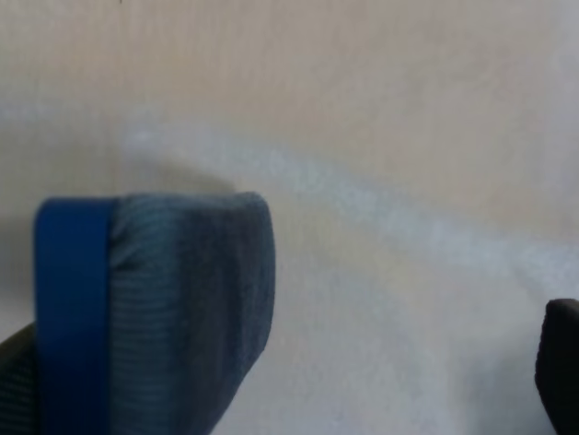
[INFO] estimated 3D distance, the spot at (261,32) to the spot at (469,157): 4.1 in
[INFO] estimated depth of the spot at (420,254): 9.3 in
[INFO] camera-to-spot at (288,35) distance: 8.1 in
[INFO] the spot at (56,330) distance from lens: 4.0 in
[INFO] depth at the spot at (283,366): 8.5 in
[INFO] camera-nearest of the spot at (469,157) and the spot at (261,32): The spot at (261,32)
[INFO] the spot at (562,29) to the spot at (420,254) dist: 4.9 in
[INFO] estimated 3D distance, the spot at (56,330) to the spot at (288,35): 5.6 in
